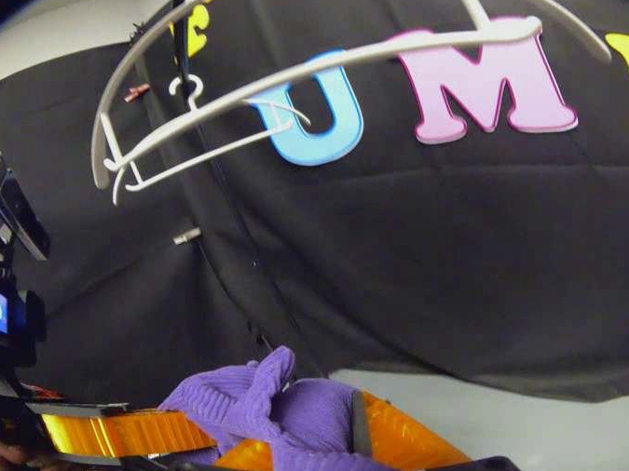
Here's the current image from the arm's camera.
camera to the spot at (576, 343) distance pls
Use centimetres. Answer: About 57.3 centimetres.
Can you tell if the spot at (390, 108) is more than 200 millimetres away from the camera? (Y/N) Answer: Y
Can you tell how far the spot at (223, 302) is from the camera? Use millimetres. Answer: I'd say 1132 millimetres.
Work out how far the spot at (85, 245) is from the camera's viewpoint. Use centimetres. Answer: It's roughly 84.8 centimetres from the lens.
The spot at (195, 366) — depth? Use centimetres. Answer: Its depth is about 106.5 centimetres.
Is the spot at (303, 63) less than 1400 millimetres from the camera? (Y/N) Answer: Y
